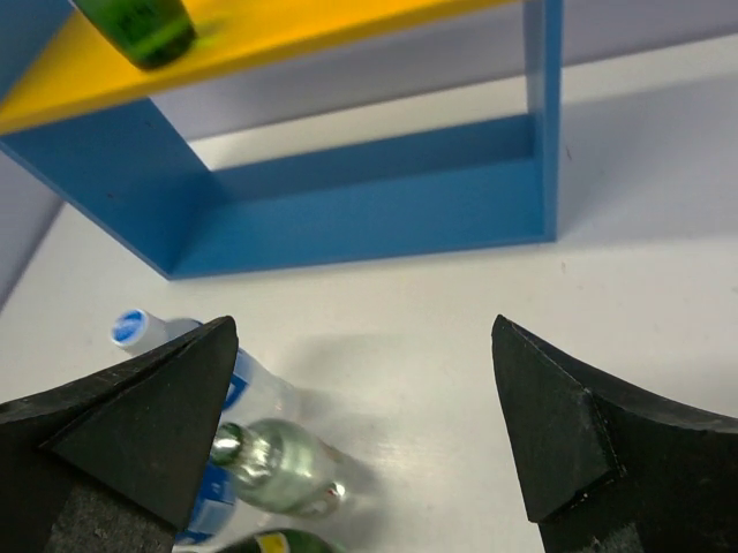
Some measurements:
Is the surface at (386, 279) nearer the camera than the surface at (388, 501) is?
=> no
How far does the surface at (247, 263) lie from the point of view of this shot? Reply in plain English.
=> Approximately 59.3 centimetres.
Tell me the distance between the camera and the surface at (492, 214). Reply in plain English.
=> I'd say 51.5 centimetres.
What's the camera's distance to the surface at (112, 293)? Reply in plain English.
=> Looks like 65.5 centimetres.
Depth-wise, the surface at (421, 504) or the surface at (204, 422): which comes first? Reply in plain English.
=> The surface at (204, 422), it seems.
